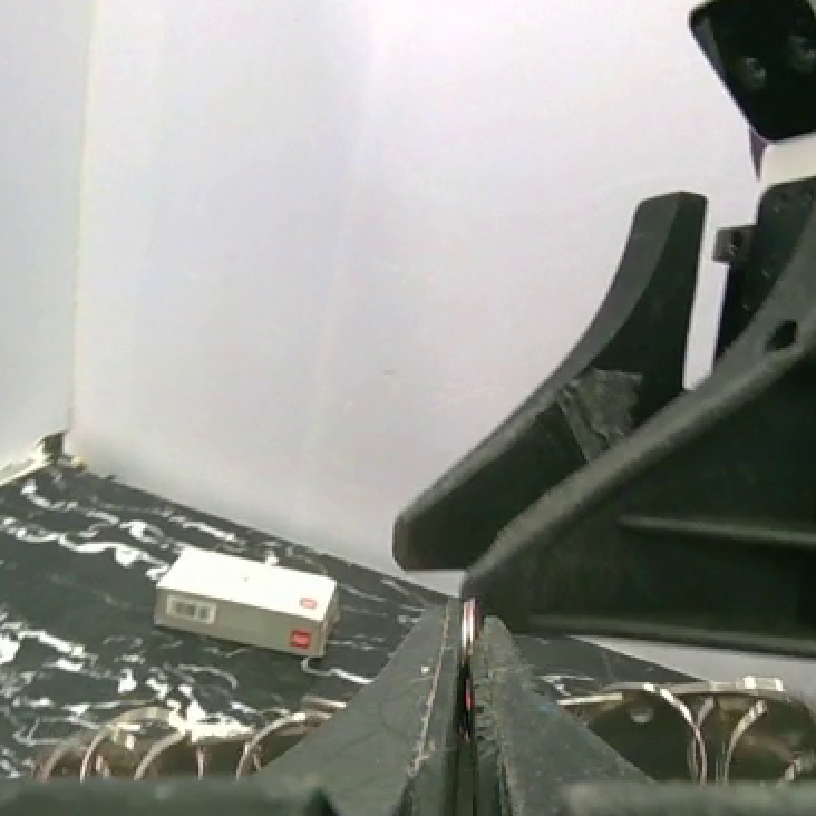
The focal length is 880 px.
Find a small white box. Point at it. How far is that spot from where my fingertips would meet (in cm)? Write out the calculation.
Where the fingertips would meet: at (463, 639), depth ≈ 14.9 cm
Small white box: at (226, 598), depth ≈ 58.0 cm
Forward = object depth − fingertip depth = 58.0 − 14.9 = 43.1 cm
Right of the fingertips ≈ -16.3 cm
Down from the fingertips ≈ 2.8 cm
Straight-line distance = √(forward² + right² + down²) = √(43.1² + (-16.3)² + 2.8²) = 46.2 cm
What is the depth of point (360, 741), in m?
0.09
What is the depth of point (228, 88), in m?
0.66
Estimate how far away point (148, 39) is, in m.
0.67
